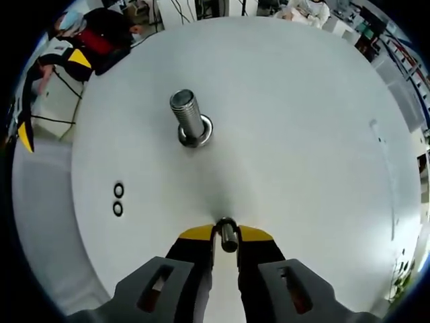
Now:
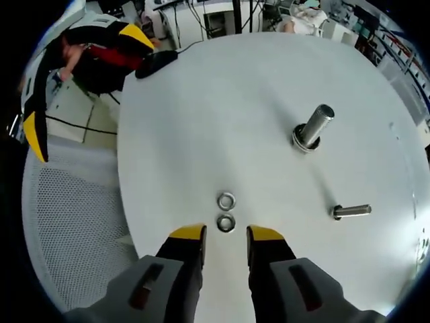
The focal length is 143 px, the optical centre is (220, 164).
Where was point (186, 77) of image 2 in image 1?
[126, 73]
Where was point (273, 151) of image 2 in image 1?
[164, 144]
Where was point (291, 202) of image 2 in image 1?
[171, 199]
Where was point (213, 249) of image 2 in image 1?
[113, 227]
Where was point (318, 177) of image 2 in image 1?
[210, 176]
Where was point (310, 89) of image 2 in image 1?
[244, 72]
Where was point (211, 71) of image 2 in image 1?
[146, 65]
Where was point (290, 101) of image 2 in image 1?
[206, 87]
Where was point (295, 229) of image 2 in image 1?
[174, 227]
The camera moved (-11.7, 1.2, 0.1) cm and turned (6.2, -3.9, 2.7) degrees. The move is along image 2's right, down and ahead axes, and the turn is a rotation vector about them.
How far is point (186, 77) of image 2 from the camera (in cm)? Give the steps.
Same point in image 1: (126, 73)
Lens distortion: too large to triangulate
Depth ≈ 22.5 cm
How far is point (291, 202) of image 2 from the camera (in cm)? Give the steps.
Same point in image 1: (171, 199)
Lens distortion: too large to triangulate
Depth ≈ 13.8 cm
